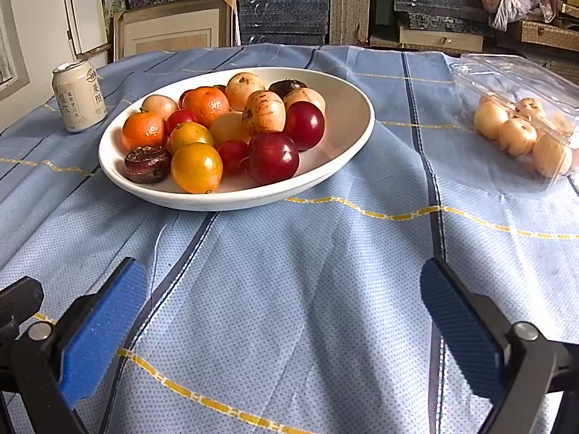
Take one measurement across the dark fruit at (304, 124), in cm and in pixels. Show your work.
Real span ≈ 3.8 cm
Edges: (289, 107), (319, 141)
Span in the image = √((319 - 289)² + (141 - 107)²) = 45 px
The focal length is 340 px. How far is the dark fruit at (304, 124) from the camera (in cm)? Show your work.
Depth = focal length · real span / span in the image = 340 · 3.8 / 45 = 28.7 cm
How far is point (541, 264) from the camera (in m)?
0.172
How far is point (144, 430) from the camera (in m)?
0.113
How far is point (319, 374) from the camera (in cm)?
14.0
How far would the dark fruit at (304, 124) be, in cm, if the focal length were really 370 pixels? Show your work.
Depth = focal length · real span / span in the image = 370 · 3.8 / 45 = 31.2 cm
